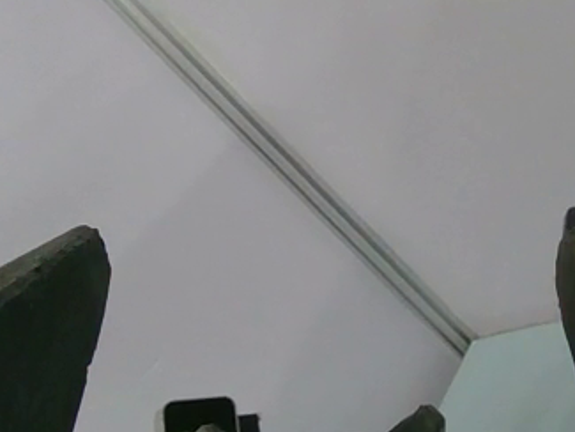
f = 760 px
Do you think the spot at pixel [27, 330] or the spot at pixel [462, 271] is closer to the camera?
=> Looking at the spot at pixel [27, 330] and the spot at pixel [462, 271], the camera sits closer to the spot at pixel [27, 330].
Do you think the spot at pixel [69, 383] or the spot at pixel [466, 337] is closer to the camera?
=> Looking at the spot at pixel [69, 383] and the spot at pixel [466, 337], the camera sits closer to the spot at pixel [69, 383].
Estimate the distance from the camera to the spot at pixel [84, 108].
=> The estimated depth of the spot at pixel [84, 108] from the camera is 95.6 cm.
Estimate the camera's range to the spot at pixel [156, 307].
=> From the lens, the spot at pixel [156, 307] is about 93.2 cm away.
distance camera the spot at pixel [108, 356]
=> The z-distance from the camera to the spot at pixel [108, 356] is 88.9 cm.
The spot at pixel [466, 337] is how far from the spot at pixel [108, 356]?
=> The real-world distance between the spot at pixel [108, 356] and the spot at pixel [466, 337] is approximately 51.2 cm.
